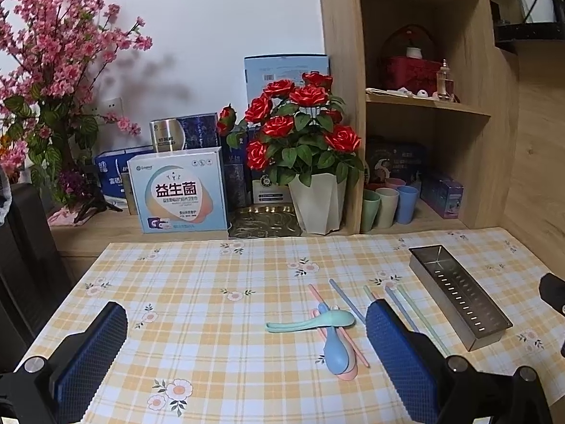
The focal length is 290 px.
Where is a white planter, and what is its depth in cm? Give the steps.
Position in the image: (318, 205)
Edges: (293, 204), (343, 204)
Size in the image = 343 - 293 = 50 px
Physical size: about 13.2 cm
Distance from the camera = focal length * physical size / size in the image = 290 * 13.2 / 50 = 76.6 cm
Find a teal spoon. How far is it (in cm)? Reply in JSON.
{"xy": [332, 318], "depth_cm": 44.3}
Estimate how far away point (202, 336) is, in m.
0.459
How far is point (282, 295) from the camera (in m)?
0.542
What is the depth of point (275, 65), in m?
0.839
